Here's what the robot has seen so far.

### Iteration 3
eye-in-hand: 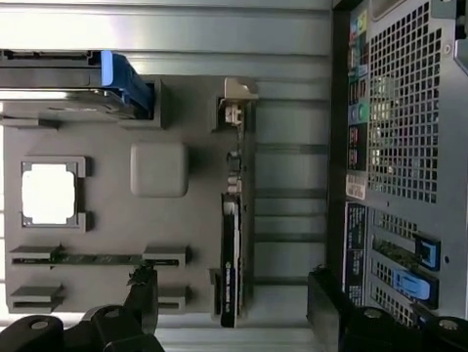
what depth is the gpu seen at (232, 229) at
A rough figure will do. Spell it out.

Two hundred sixty-two millimetres

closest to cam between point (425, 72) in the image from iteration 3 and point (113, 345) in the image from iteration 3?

Point (113, 345) in the image from iteration 3


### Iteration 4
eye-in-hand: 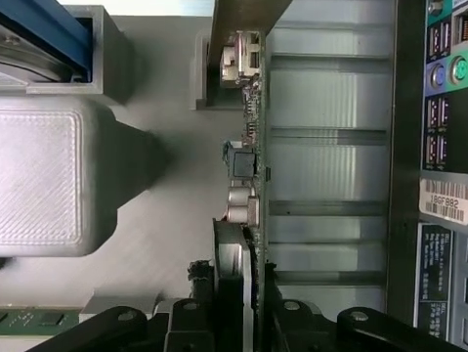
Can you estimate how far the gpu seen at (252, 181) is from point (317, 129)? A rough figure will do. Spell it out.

Eighty-four millimetres

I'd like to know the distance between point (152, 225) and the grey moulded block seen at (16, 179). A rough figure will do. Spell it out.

One hundred forty-six millimetres

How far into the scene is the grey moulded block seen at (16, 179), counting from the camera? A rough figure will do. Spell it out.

Sixty-three millimetres


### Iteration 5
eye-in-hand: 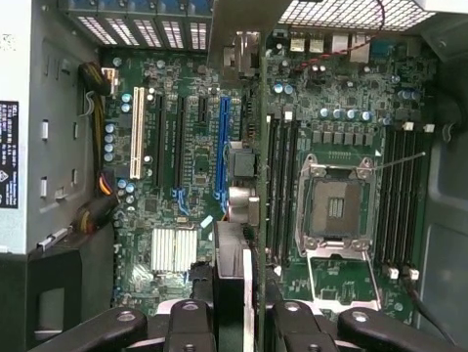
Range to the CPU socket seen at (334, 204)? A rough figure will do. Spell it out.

Three hundred eighty-seven millimetres

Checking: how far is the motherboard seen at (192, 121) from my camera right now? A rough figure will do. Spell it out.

Three hundred seventy millimetres


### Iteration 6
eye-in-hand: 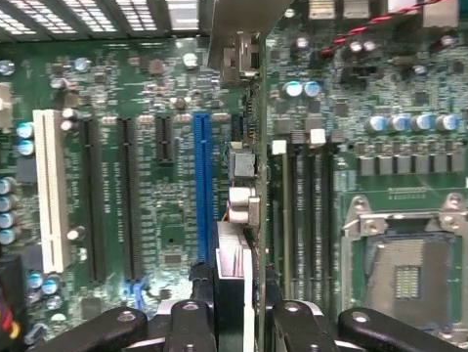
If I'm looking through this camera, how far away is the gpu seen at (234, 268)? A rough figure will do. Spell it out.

One hundred twenty-five millimetres

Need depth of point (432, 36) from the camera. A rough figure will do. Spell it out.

Two hundred six millimetres


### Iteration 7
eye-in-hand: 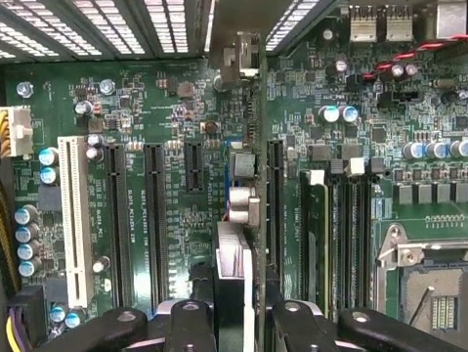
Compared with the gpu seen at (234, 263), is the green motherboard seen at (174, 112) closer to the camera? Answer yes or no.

No

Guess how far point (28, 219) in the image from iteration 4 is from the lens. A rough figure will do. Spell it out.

Sixty-three millimetres

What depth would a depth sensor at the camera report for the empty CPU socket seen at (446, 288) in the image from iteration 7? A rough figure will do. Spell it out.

Two hundred nineteen millimetres

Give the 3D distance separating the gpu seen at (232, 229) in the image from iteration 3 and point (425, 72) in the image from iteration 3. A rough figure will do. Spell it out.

One hundred fifty millimetres

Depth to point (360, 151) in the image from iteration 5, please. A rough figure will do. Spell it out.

Three hundred eighty-five millimetres

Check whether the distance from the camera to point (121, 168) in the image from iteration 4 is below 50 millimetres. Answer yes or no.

No

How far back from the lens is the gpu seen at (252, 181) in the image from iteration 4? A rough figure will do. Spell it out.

One hundred forty-three millimetres

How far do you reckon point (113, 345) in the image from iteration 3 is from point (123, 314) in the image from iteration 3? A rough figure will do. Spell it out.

Fifteen millimetres

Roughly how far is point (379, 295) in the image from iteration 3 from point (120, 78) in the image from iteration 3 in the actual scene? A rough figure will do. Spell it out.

Two hundred fifty-six millimetres

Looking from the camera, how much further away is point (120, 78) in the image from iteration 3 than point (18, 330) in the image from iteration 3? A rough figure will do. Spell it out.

Eighty-eight millimetres

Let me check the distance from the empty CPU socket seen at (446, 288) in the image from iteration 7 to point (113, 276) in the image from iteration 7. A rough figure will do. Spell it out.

One hundred eighty-two millimetres

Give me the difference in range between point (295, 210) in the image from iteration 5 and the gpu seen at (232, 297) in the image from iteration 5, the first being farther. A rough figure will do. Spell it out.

Two hundred sixty-five millimetres

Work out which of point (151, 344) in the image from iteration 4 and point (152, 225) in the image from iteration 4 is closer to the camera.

Point (151, 344) in the image from iteration 4

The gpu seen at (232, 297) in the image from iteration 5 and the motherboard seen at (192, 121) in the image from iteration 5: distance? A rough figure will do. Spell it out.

Two hundred sixty-eight millimetres

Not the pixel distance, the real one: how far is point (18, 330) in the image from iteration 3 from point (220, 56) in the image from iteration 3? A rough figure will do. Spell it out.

Two hundred eighty-five millimetres

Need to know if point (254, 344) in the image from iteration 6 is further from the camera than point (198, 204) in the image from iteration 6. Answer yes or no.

No

